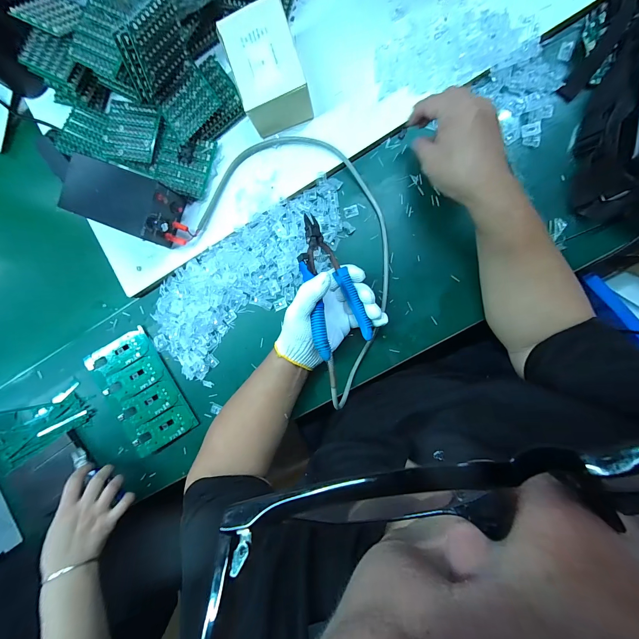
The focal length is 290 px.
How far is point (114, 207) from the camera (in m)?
0.378
